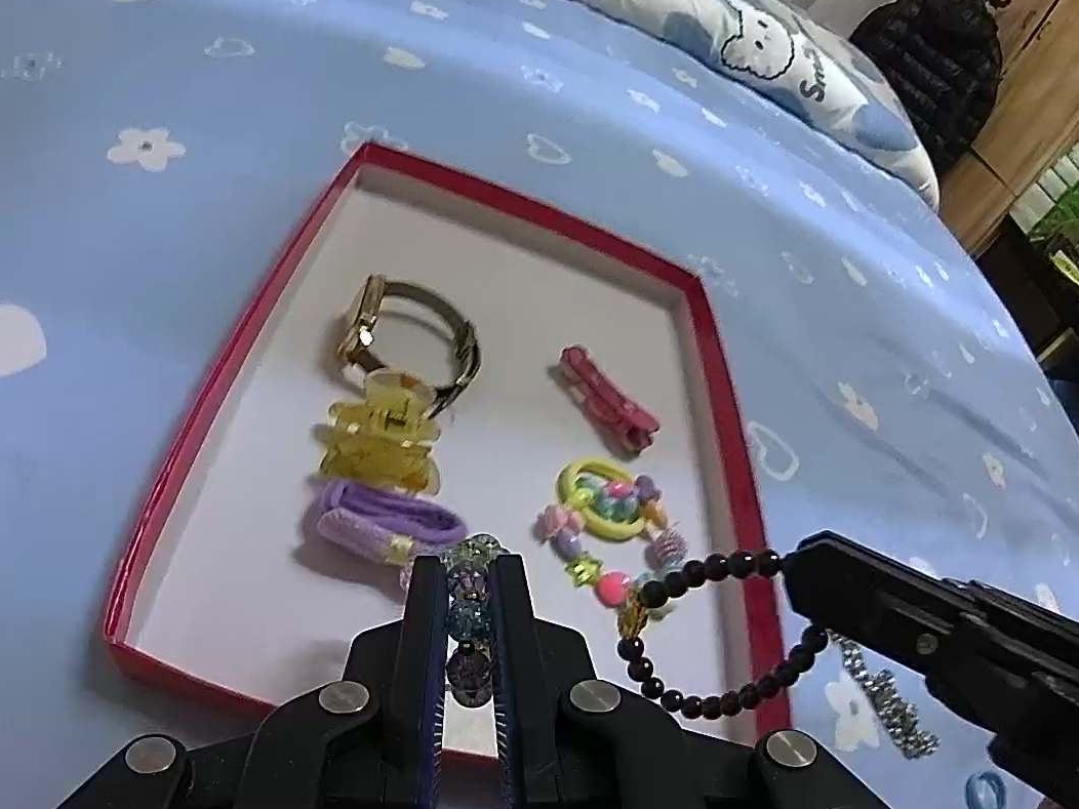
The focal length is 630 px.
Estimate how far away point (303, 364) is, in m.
0.241
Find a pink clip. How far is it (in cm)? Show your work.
Position in the image: (631, 428)
Opposite edges: (560, 357), (649, 445)
Size in pixels = √((649 − 560)² + (445 − 357)²) = 125 px
Real size ≈ 5.7 cm
Distance = focal length × real size / size in pixels = 630 × 5.7 / 125 = 28.7 cm
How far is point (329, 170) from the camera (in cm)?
32.9
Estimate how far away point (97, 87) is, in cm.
30.5
